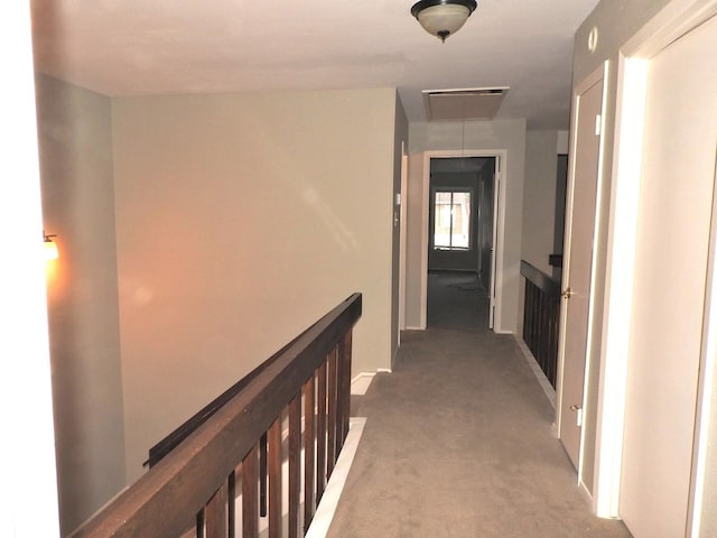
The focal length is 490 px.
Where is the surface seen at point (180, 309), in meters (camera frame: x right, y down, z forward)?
(-1.64, 0.38, 4.52)

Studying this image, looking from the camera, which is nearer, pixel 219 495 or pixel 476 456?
pixel 219 495

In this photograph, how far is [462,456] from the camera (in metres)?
2.74

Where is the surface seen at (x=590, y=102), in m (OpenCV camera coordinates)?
(1.16, -0.83, 2.45)

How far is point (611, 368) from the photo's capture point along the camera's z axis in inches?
84.9

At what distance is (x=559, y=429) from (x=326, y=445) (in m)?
1.41

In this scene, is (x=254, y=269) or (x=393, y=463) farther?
(x=254, y=269)

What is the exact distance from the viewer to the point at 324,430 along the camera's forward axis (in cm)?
245

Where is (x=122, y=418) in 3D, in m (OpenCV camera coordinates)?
(-2.24, 1.42, 4.65)

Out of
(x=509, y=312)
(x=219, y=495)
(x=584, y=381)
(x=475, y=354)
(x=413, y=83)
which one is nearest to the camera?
(x=219, y=495)

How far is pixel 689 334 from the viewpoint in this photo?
1645mm

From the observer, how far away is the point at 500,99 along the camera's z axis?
4.31m

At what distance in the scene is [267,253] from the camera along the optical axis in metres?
4.34

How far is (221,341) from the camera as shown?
450 centimetres

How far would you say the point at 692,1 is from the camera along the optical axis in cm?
152

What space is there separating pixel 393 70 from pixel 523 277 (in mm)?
3016

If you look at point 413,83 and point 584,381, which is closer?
point 584,381

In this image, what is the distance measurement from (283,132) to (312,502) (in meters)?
3.02

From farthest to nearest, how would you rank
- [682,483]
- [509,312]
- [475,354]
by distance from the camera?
[509,312] → [475,354] → [682,483]

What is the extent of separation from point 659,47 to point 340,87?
2.62 meters

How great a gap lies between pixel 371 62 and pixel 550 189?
3.45 m

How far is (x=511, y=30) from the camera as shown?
2777mm

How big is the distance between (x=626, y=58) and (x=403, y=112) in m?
2.96
